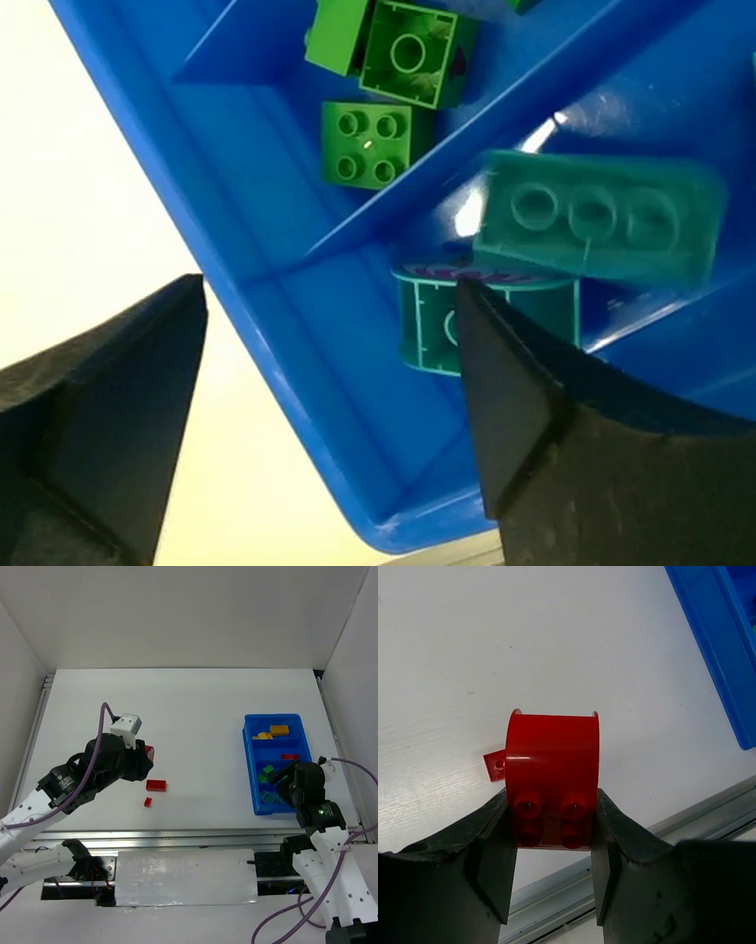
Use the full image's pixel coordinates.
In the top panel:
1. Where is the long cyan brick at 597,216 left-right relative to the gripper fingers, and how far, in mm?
74 millimeters right
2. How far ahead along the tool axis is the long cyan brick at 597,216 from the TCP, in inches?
1.3 inches
